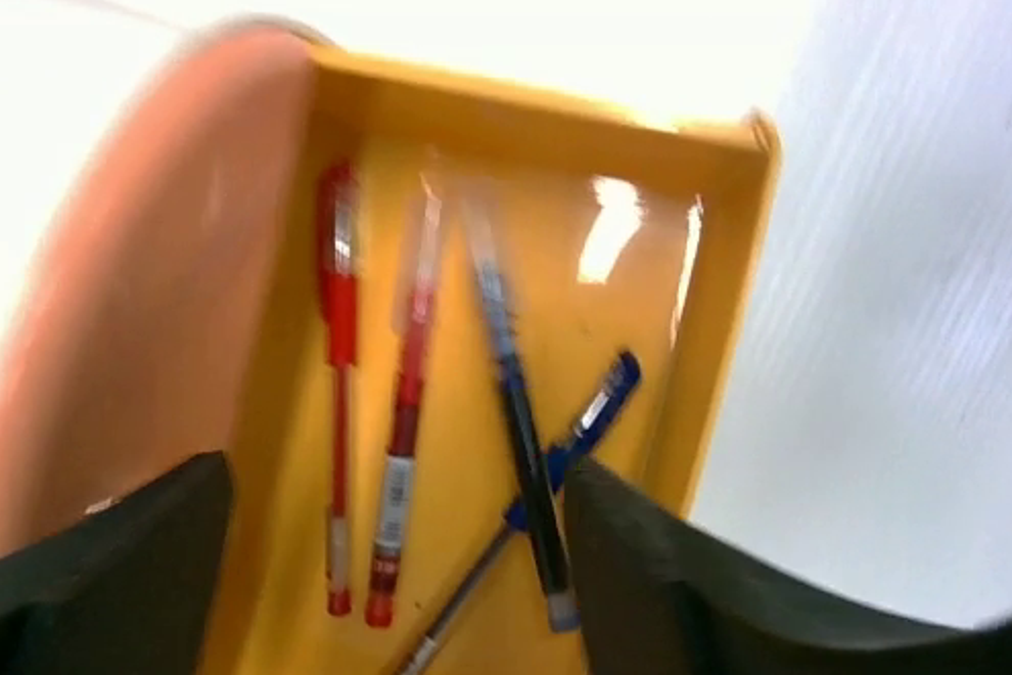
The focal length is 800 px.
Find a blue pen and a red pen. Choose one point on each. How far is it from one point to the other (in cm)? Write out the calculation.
Blue pen: pixel (591, 424), depth: about 24.7 cm
Red pen: pixel (338, 193), depth: about 25.0 cm
Offset in the image plane: about 10.6 cm
Depth offset = 25.0 - 24.7 = 0.3 cm
Straight-line distance = sqrt(offset in the image plane^2 + depth offset^2) = sqrt(10.6^2 + 0.3^2) = 10.6 cm
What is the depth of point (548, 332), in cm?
25.1
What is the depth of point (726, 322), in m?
0.185
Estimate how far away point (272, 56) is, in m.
0.168
